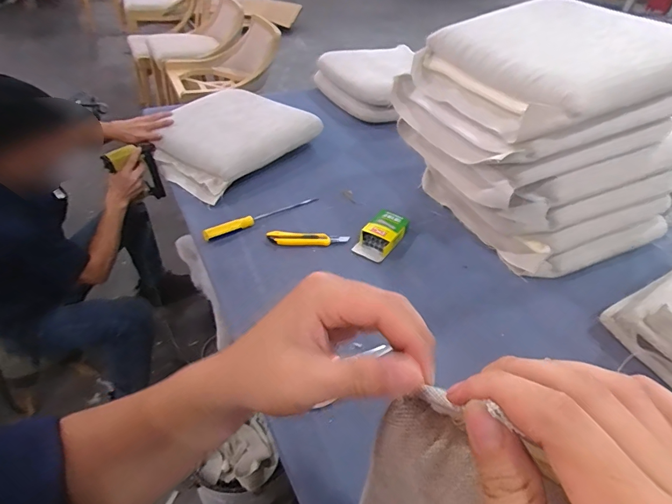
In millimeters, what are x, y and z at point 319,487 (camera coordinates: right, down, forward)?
(-23, 326, 572)

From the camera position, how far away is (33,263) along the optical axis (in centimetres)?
124.1

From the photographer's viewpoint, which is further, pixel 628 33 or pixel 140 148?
pixel 140 148

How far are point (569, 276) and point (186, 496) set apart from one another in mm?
1270

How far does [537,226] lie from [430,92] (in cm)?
39.4

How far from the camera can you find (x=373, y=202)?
110.9 centimetres

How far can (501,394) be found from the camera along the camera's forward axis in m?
0.164

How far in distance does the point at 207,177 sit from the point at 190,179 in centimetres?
6.3

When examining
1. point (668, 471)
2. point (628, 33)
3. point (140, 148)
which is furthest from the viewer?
point (140, 148)

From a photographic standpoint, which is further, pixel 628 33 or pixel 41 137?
pixel 41 137

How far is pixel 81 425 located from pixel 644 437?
0.409m

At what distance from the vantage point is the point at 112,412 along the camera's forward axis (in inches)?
14.02

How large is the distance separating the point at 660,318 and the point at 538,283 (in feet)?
0.848

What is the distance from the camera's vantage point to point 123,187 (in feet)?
4.068

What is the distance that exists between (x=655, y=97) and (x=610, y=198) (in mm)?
228

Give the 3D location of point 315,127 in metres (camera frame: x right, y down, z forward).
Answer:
(-0.064, -0.382, 1.268)

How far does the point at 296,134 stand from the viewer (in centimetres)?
122.1

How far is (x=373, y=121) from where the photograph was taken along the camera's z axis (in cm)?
150.6

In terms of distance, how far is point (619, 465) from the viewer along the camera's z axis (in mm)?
136

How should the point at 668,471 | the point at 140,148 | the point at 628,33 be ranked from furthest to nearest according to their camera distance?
the point at 140,148 → the point at 628,33 → the point at 668,471

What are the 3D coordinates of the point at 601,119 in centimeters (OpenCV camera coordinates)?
(45.2, -22.6, 70.4)

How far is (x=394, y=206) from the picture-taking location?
1104mm

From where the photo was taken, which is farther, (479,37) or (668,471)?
(479,37)
